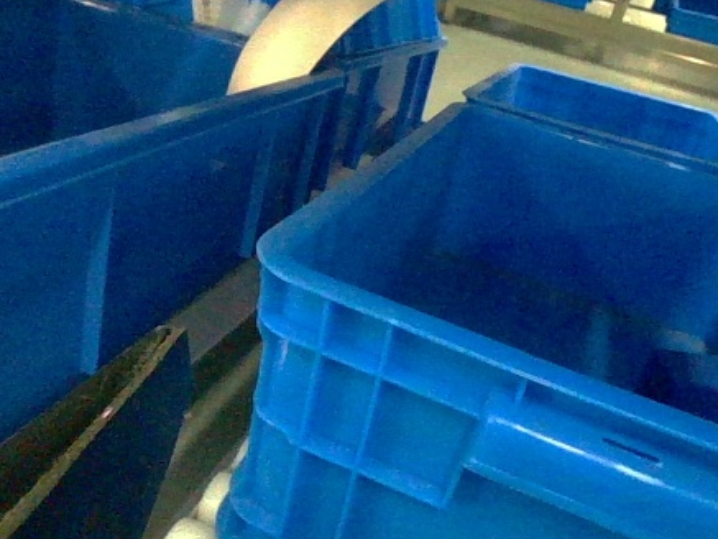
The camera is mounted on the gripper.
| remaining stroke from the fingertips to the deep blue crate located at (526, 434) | 0.082 m. |
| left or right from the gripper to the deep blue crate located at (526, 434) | Right. |
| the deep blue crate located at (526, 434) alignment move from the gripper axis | 0.035 m right, then 0.127 m down. |
